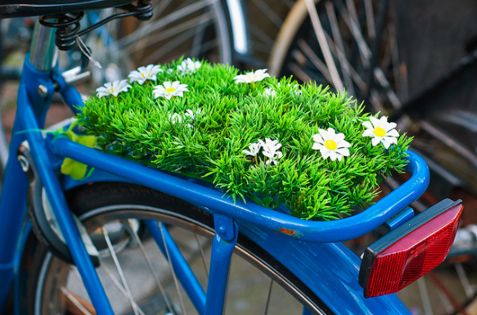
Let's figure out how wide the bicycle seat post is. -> 1.2 in.
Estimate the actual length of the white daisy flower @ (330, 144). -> 1.4 in.
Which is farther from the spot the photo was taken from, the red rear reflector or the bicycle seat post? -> The bicycle seat post.
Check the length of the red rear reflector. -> 4.1 in.
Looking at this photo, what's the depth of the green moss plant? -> 20.5 in.
